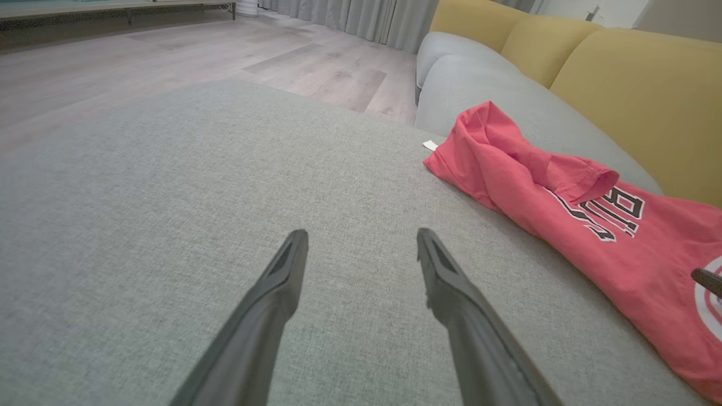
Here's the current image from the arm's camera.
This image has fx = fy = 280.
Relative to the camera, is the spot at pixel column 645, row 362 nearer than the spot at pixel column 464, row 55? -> Yes
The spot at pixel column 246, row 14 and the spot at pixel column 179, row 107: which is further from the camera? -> spot at pixel column 246, row 14
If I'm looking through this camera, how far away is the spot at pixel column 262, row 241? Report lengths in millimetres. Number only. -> 184
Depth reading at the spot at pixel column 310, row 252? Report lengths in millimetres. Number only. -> 185
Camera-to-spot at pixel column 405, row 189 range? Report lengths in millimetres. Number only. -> 260
